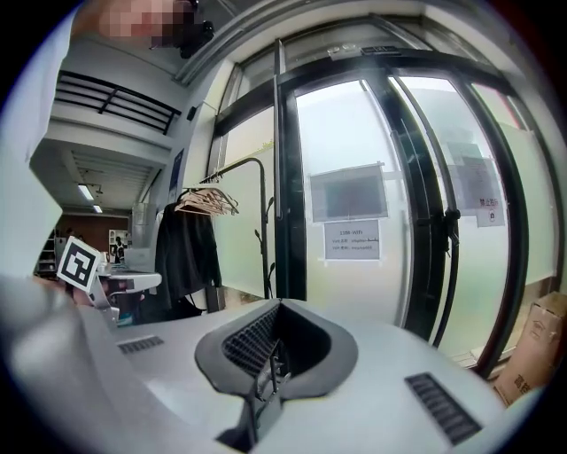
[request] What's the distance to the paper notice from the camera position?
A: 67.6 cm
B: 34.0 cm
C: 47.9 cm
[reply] A
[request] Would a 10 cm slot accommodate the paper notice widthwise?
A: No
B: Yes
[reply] A
